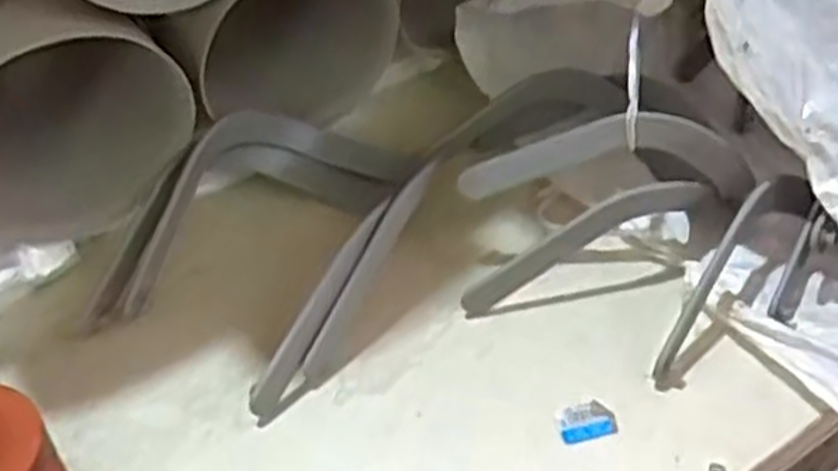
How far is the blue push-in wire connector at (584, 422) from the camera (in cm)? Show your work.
Endpoints: (559, 429), (614, 414)
Actual size ≈ 3.2 cm
Apparent size = √((614 - 559)² + (429 - 414)²) = 57 px
Focal length ≈ 950 px
Distance from the camera = focal length · actual size / apparent size = 950 · 3.2 / 57 = 53.3 cm
